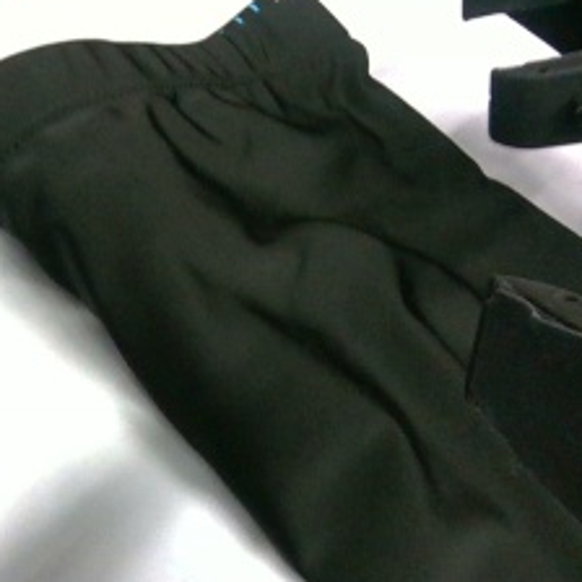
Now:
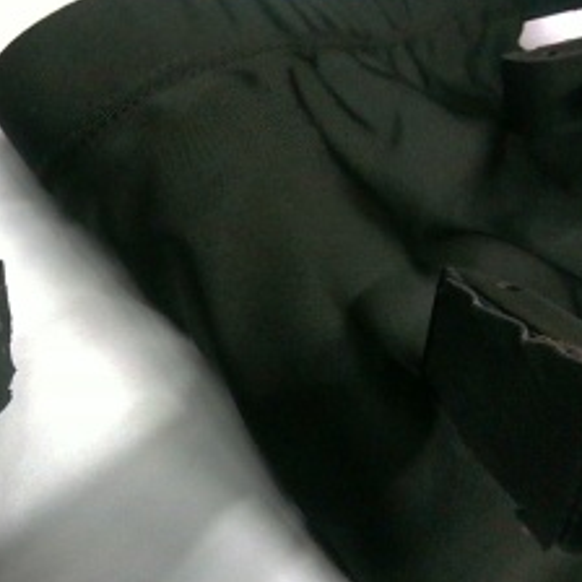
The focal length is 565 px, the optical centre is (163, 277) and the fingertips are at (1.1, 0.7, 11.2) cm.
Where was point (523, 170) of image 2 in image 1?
[373, 172]
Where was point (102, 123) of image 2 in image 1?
[7, 151]
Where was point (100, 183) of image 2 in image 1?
[8, 195]
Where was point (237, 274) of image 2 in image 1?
[117, 258]
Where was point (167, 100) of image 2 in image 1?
[54, 132]
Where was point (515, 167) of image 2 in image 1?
[365, 170]
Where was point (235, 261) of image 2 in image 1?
[113, 248]
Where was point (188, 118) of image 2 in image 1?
[69, 144]
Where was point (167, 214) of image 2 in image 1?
[57, 214]
